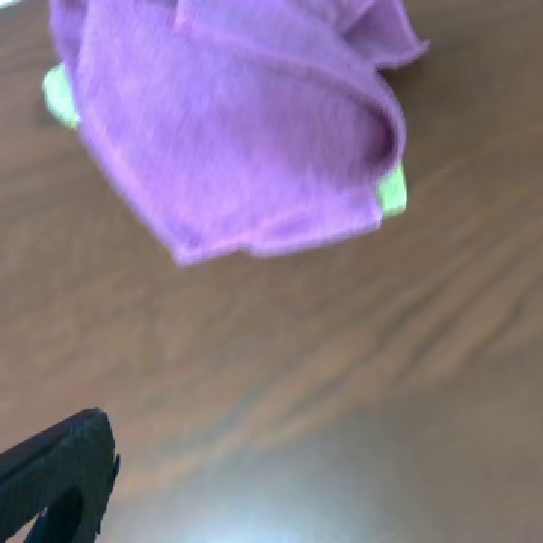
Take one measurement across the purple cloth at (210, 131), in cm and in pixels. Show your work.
True span ~ 17.6 cm
Edge pixels: (82, 131), (404, 131)
Span in the image = 404 - 82 = 322 px
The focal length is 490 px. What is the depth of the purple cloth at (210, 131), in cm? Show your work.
Depth = focal length * true span / span in the image = 490 * 17.6 / 322 = 26.8 cm
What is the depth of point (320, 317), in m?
0.302
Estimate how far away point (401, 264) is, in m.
0.305
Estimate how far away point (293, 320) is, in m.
0.303
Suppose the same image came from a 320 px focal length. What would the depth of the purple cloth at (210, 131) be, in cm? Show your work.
Depth = focal length * true span / span in the image = 320 * 17.6 / 322 = 17.5 cm
